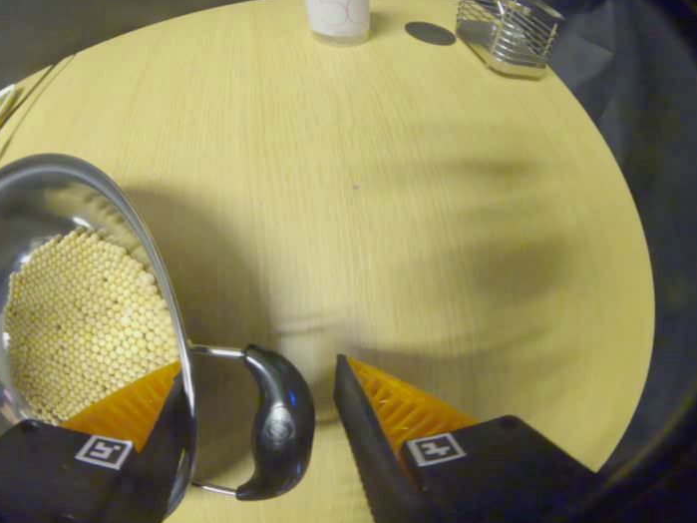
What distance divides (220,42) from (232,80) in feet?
0.295

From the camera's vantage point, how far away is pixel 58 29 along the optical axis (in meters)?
0.184

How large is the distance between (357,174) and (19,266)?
0.281m

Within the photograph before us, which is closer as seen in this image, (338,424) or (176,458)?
(176,458)

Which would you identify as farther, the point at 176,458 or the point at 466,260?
the point at 466,260

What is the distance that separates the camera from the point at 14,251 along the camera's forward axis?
0.488 feet

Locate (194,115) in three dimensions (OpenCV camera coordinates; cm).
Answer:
(-11.7, -13.3, 20.7)

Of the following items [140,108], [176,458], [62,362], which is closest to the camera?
[176,458]

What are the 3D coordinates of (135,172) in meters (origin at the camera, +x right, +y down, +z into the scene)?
(-0.158, -0.076, 0.191)

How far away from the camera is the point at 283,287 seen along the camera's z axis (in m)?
0.171

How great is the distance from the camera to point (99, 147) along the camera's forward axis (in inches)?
7.79

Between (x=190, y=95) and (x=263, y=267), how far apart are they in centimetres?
19.0

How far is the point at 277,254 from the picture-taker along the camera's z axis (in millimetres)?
176

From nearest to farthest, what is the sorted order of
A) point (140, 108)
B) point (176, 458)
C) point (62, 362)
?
1. point (176, 458)
2. point (62, 362)
3. point (140, 108)

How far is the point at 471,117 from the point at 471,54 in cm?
10.8

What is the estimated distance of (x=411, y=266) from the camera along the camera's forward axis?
17.6cm

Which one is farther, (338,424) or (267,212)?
(267,212)

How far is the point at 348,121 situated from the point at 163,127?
0.493ft

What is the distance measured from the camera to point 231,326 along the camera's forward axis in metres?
0.163

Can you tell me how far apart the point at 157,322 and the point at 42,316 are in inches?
4.47

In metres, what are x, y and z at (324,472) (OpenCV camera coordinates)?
(-0.003, 0.133, 0.142)

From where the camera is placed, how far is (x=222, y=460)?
0.139 metres

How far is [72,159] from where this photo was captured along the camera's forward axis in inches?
4.46
